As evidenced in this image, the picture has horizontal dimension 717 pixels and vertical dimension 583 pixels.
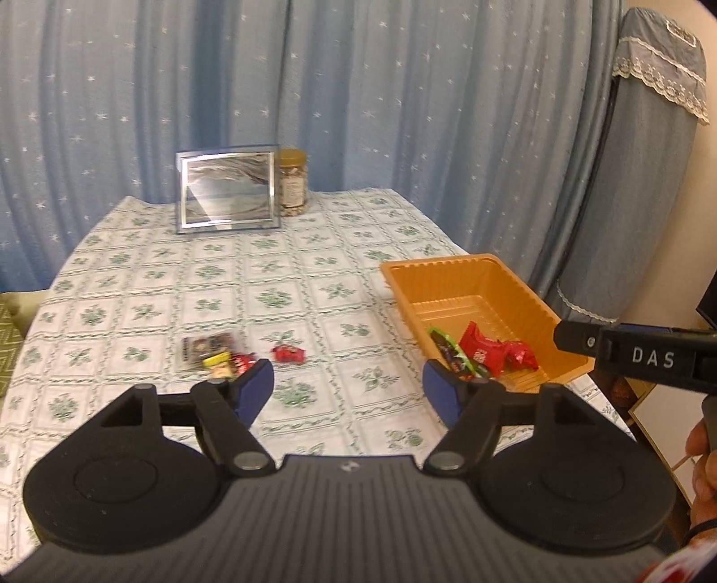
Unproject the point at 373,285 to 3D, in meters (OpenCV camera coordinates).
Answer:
(0.039, 0.003, 0.538)

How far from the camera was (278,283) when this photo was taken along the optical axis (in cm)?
52.3

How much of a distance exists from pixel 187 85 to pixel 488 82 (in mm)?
848

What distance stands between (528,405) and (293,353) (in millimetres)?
335

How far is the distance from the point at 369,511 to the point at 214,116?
926mm

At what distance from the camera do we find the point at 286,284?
20.56 inches

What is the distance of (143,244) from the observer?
58.8 cm

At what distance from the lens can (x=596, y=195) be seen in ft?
3.35

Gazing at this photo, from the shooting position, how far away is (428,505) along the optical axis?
48 millimetres

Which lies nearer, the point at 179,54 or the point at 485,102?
the point at 179,54

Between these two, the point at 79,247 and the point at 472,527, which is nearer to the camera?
the point at 472,527

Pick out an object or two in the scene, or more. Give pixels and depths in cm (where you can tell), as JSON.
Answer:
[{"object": "dark clear packet", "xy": [205, 347]}, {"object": "table", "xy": [269, 278], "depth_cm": 53.0}, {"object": "small red candy", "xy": [289, 353], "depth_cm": 39.1}, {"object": "framed mirror", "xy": [226, 193]}, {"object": "orange plastic tray", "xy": [479, 278], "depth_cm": 52.8}]

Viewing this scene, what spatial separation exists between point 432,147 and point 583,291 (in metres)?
0.86

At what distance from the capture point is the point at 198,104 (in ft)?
2.36

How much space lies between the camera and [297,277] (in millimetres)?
540

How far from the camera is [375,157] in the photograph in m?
0.90

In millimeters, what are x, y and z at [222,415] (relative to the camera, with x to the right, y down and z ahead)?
(-33, 34, 77)

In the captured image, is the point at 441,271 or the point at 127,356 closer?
the point at 127,356
